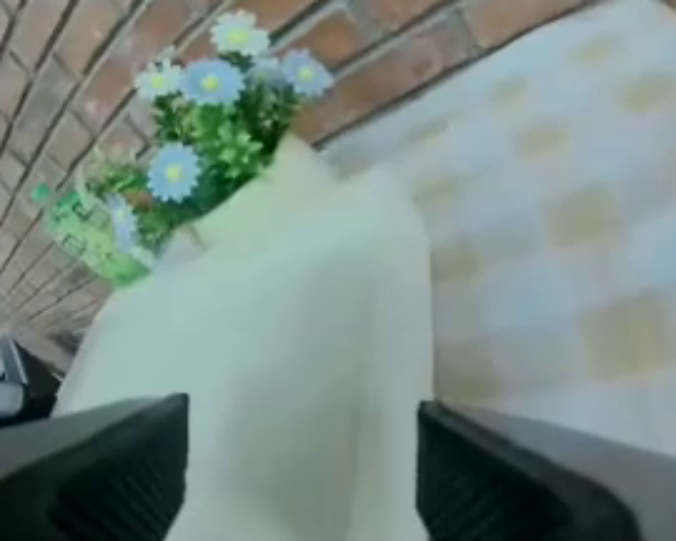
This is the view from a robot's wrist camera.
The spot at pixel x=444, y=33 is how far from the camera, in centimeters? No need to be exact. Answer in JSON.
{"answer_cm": 28}

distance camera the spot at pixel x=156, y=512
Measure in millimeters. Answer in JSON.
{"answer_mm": 80}

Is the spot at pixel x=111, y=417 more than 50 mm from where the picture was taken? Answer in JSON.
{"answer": true}

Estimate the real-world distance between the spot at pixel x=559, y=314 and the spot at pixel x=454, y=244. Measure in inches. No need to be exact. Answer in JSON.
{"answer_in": 3}

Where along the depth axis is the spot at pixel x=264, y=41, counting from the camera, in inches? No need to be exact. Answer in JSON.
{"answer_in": 8}

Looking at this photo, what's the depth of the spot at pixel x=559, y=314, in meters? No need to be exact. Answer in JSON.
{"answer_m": 0.16}

